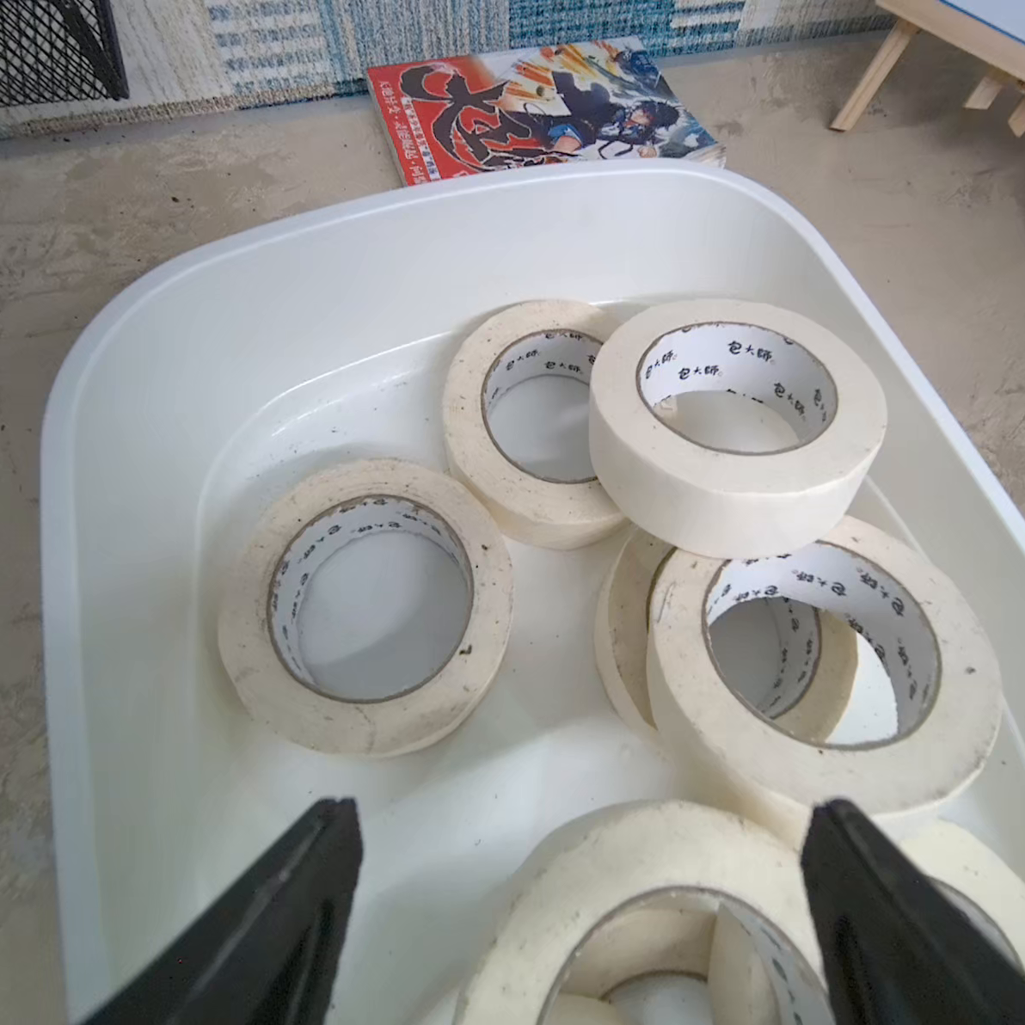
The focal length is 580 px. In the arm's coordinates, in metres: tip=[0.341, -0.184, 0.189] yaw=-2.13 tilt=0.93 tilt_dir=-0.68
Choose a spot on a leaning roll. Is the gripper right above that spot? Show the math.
Leaning roll: pixel (649, 858)
Going straight down, the gripper lands at: (533, 810)
Gap right in the image ~ 0.023 m
Gap up in the image ~ -0.009 m
Image right, in the arm's axes = (cos(yaw), sin(yaw)) = (cos(-2.13), sin(-2.13)) = (-0.531, -0.848)
Image up, in the arm's axes = (-sin(yaw), cos(yaw)) = (0.848, -0.531)
Move = gap right * image right + gap up * image up = 0.023 * (-0.531, -0.848) + (-0.009) * (0.848, -0.531) = (-0.020, -0.015) m
Goal = tip + move = (0.341, -0.184) + (-0.020, -0.015) = (0.321, -0.199) m
Distance to move = sqrt((-0.020)**2 + (-0.015)**2) = 0.025 m
Lined up (within 0.02 m)? 0.025 >= 0.02, so no
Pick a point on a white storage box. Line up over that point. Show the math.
White storage box: pixel (58, 537)
Going straight down, the gripper lands at: (533, 810)
Gap right in the image ~ -0.150 m
Gap up in the image ~ 0.071 m
Image right, in the arm's axes = (cos(yaw), sin(yaw)) = (cos(-2.13), sin(-2.13)) = (-0.531, -0.848)
Image up, in the arm's axes = (-sin(yaw), cos(yaw)) = (0.848, -0.531)
Move = gap right * image right + gap up * image up = -0.150 * (-0.531, -0.848) + 0.071 * (0.848, -0.531) = (0.140, 0.089) m
Goal = tip + move = (0.341, -0.184) + (0.140, 0.089) = (0.481, -0.095) m
Distance to move = sqrt(0.140**2 + 0.089**2) = 0.166 m
Already lined up (within 0.02 m)? 0.166 >= 0.02, so no
